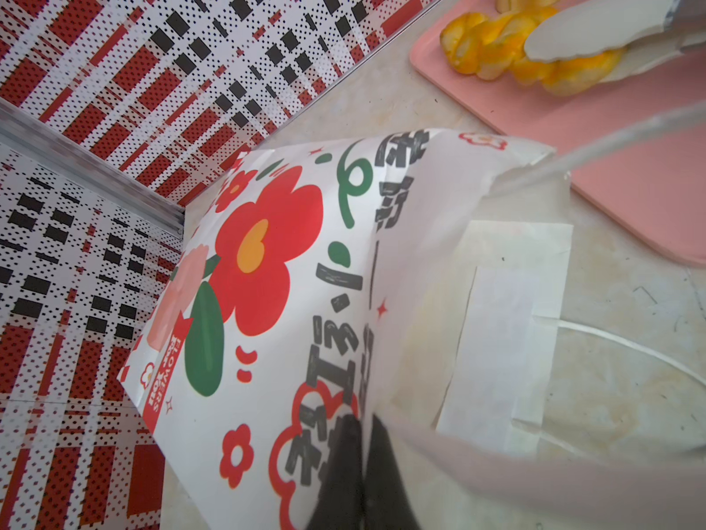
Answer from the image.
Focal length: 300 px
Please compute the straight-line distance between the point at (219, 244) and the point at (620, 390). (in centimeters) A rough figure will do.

26 centimeters.

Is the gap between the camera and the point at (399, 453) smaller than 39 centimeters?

Yes.

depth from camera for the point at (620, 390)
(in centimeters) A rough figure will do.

17 centimeters.

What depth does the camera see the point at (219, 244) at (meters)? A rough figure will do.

0.19 meters.

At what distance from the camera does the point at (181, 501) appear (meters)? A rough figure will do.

0.30 meters.

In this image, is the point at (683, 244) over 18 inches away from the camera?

No.

